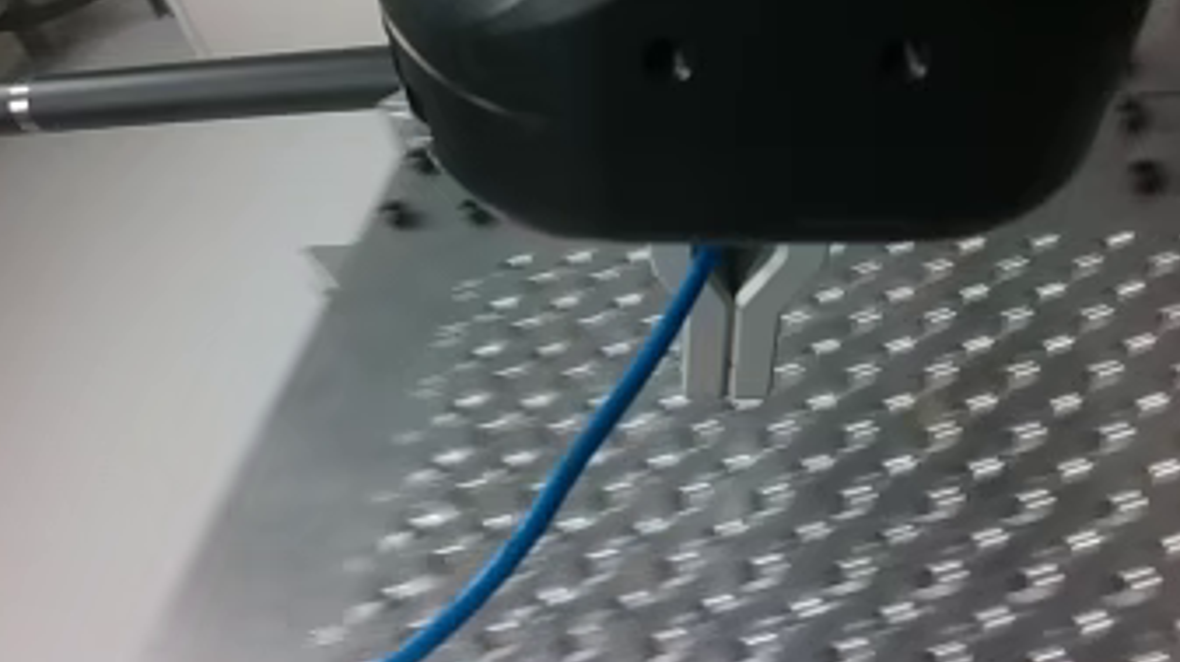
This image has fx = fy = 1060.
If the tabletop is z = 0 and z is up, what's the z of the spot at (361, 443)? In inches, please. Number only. 0.0
